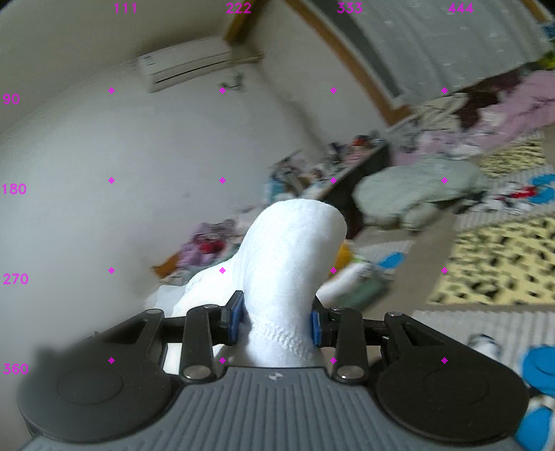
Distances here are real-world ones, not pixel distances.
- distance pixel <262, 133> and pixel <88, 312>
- Approx. 188 cm
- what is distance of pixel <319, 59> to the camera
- Approx. 178 cm
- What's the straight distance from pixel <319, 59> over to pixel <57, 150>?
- Approx. 210 cm
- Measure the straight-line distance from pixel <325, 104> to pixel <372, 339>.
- Approx. 226 cm
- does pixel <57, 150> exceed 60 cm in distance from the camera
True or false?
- True
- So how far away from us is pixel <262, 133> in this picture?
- Approx. 209 cm
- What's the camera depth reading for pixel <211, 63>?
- Approx. 190 cm
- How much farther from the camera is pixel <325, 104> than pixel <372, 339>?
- Approx. 195 cm
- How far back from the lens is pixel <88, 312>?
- Approx. 125 cm
